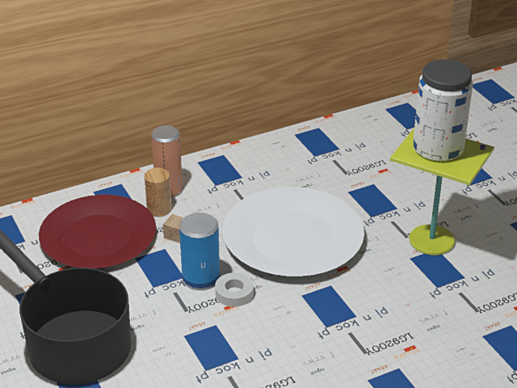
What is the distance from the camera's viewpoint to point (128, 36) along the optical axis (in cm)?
233.9

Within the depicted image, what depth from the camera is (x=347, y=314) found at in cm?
184.9

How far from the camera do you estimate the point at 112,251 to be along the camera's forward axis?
77.59 inches

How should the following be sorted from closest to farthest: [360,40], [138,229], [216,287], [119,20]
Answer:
[216,287] → [138,229] → [119,20] → [360,40]

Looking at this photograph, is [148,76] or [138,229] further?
[148,76]

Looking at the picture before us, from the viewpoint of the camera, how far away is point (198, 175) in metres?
2.162

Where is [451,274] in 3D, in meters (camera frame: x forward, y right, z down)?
(1.929, 0.338, 0.140)

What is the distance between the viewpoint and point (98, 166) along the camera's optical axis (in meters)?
2.492

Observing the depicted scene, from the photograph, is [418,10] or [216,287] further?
[418,10]

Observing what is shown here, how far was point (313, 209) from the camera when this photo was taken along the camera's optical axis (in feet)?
6.766

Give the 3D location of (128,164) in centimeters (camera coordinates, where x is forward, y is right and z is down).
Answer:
(252.6, -29.8, -6.7)

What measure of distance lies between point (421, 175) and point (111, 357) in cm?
76.1

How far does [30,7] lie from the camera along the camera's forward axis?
2.199 meters

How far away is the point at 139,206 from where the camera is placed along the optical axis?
6.749 ft

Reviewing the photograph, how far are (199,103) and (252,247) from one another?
0.637 meters

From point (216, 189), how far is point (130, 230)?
7.90 inches

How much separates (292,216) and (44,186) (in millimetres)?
675

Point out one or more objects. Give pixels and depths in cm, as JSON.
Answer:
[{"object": "jar", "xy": [443, 110], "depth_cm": 179.2}, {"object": "plate", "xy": [293, 231], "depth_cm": 201.7}]
